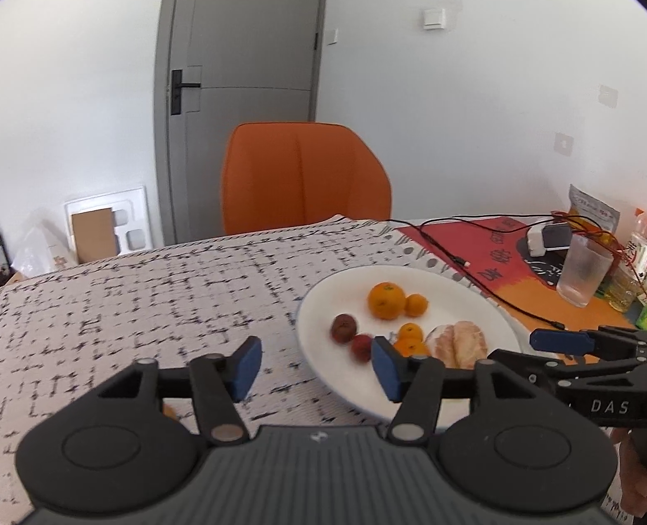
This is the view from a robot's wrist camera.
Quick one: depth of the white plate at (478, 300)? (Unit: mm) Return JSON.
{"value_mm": 295}
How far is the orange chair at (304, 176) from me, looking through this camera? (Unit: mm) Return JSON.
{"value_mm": 775}
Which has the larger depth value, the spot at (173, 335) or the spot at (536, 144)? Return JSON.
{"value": "spot at (536, 144)"}
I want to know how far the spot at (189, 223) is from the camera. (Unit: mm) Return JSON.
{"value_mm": 1546}
